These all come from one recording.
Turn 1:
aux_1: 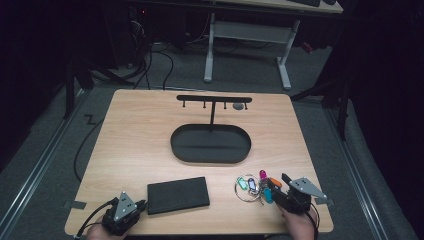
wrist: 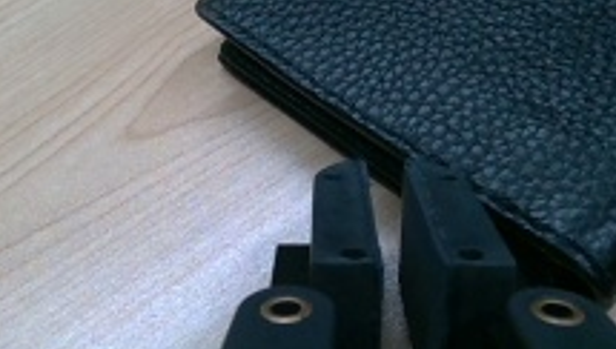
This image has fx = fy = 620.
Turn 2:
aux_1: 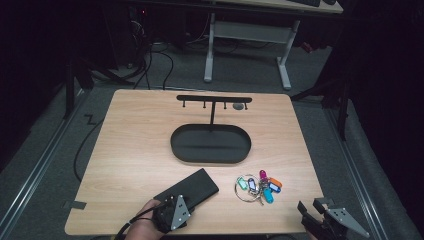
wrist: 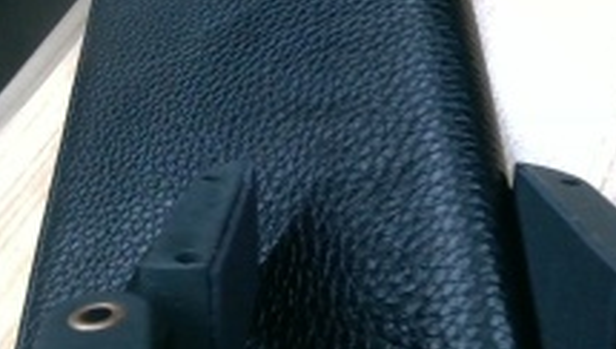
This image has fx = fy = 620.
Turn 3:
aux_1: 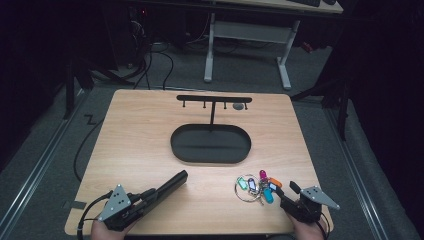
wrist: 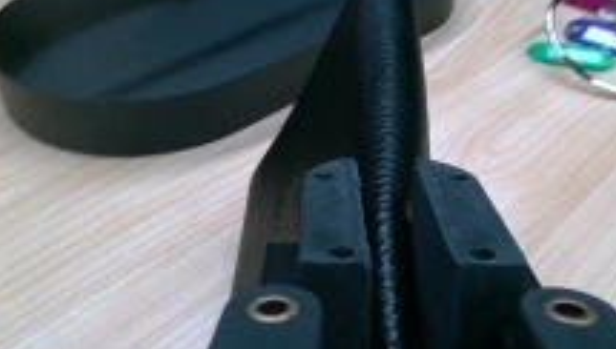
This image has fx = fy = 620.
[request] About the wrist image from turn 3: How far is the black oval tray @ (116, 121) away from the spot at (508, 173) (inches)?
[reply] 6.8
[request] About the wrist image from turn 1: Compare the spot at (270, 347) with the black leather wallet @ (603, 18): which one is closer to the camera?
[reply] spot at (270, 347)
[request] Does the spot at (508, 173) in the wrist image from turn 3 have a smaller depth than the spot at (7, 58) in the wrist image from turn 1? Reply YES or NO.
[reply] NO.
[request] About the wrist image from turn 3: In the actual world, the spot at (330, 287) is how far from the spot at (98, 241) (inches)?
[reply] 7.3
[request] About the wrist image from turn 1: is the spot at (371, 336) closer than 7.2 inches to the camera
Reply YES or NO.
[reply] YES.
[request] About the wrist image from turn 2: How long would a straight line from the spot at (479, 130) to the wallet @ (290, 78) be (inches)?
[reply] 1.5
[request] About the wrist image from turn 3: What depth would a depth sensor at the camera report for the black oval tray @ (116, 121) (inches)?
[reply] 10.6
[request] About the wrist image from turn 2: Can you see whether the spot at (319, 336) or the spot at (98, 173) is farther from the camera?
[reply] spot at (98, 173)
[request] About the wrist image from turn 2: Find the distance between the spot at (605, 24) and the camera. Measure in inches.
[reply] 4.9
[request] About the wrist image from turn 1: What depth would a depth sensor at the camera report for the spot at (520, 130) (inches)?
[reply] 3.7
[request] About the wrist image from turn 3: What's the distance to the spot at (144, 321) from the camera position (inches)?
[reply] 8.4
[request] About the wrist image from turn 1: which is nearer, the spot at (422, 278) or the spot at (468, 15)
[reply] spot at (422, 278)
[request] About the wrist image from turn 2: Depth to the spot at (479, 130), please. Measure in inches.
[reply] 3.8
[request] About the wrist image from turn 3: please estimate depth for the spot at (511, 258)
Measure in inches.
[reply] 3.0
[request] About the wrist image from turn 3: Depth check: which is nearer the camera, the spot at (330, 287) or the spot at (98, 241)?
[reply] spot at (330, 287)
